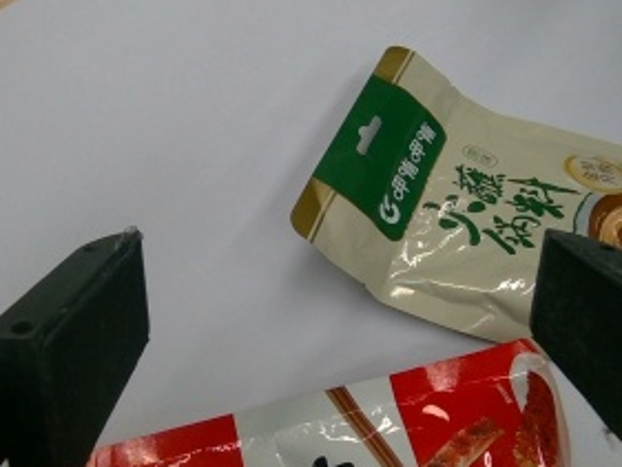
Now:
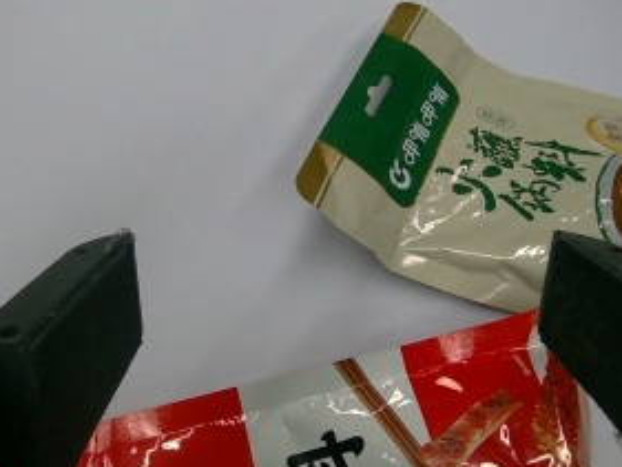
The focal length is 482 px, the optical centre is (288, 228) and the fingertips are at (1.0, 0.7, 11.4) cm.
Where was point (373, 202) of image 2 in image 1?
[364, 236]
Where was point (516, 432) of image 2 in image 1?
[498, 459]
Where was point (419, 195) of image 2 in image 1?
[408, 229]
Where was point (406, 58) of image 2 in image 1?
[395, 99]
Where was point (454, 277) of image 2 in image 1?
[441, 309]
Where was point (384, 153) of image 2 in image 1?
[374, 189]
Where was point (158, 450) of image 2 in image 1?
out of view
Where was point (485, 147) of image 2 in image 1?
[470, 183]
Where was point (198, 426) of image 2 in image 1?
[194, 452]
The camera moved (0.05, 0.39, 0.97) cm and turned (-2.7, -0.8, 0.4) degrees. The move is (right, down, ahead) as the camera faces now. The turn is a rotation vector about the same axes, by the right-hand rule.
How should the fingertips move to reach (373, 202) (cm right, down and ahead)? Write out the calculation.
In image 1: (364, 236)
Lens distortion: small
Corrected for the turn = (364, 236) rotated by (2.7, 0.8, -0.4) degrees = (371, 213)
Shift in y = 213 - 202 = 11 px
Pixels from centre = 213 - 228 = -15 px
Depth = (focal length · move down - pixels from centre · move ahead) / shift = (482 · 0.39 - (-15) · 0.97) / 11 = (187.98 - (-14.55)) / 11 = 202.53 / 11 = 18.4 cm
Right of the camera = (x - centre x) · depth / focal length = (373 - 288) · 18.4 / 482 = 3.2 cm
Down from the camera = (y - centre y) · depth / focal length = (202 - 228) · 18.4 / 482 = -1.0 cm
From the fingertips = (right, down, depth) - fingertips = (3.2, -1.0, 18.4) - (1.0, 0.7, 11.4) = (2.2, -1.7, 7.0) cm
Between the fingers? no
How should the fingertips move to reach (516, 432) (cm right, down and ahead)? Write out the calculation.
In image 1: (498, 459)
Lens distortion: small, but the point shifts too little to triangulate reliably
Estimated depth ≈ 14.3 cm
Right of the camera = (x - centre x) · depth / focal length = (516 - 288) · 14.3 / 482 = 6.8 cm
Down from the camera = (y - centre y) · depth / focal length = (432 - 228) · 14.3 / 482 = 6.1 cm
From the fingertips = (right, down, depth) - fingertips = (6.8, 6.1, 14.3) - (1.0, 0.7, 11.4) = (5.8, 5.4, 2.9) cm
Between the fingers? no
